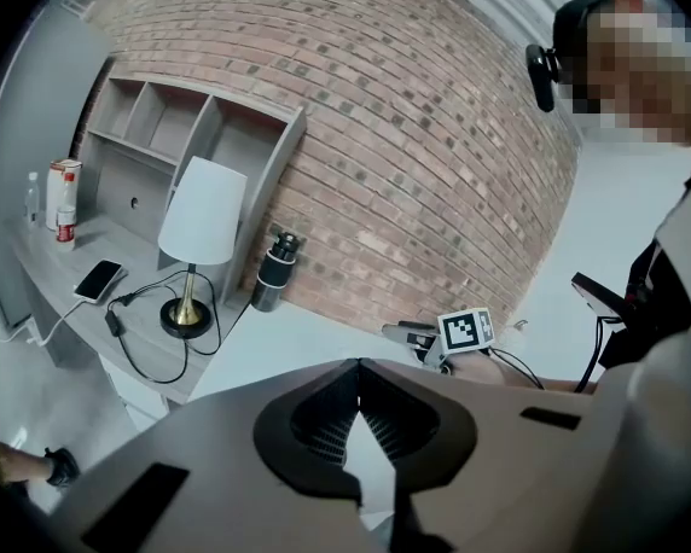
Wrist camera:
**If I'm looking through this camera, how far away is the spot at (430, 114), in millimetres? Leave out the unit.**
475

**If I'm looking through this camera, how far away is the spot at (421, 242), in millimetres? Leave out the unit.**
648

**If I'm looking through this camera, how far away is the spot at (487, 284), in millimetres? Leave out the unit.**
757

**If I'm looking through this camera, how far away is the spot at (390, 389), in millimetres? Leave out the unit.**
75

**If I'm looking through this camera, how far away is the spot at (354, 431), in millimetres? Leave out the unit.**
343

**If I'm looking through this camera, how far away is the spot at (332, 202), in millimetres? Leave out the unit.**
571

